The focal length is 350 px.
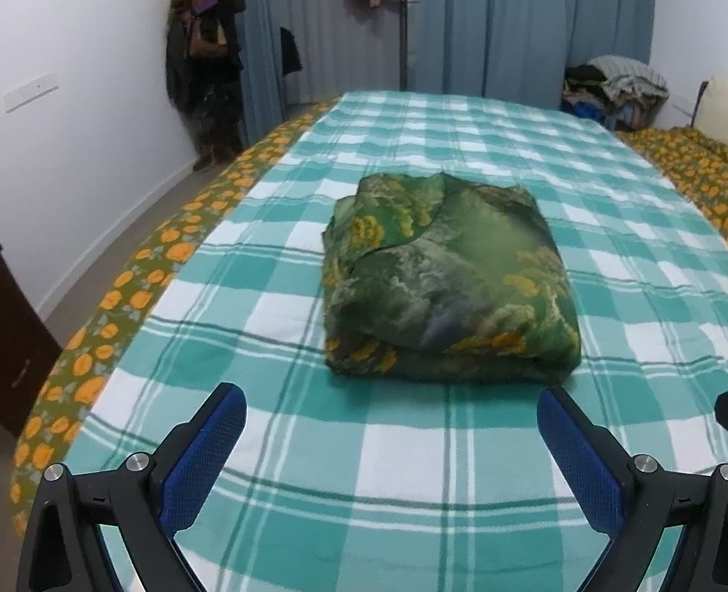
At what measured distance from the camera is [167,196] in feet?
6.649

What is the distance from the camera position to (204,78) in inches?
67.80

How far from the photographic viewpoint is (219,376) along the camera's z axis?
354 millimetres

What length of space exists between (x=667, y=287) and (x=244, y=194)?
79.0cm

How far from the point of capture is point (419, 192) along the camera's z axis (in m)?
0.439

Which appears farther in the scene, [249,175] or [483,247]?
[249,175]

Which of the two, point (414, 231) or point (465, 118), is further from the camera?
point (465, 118)

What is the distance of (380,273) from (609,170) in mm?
878

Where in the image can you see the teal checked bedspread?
(393, 469)

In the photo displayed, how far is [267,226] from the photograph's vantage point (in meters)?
0.546

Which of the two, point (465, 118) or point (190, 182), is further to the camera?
point (190, 182)

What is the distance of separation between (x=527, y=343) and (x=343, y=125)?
0.913 metres

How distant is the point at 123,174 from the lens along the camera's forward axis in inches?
63.55

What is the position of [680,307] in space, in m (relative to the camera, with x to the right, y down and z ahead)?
(0.476, 0.021, 0.364)

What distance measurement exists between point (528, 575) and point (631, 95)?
2.444 metres

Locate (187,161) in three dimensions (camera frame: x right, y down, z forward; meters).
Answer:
(-1.282, -0.948, 2.137)

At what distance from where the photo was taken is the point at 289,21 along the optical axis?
227.6 cm

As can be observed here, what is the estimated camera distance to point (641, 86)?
133.0 centimetres
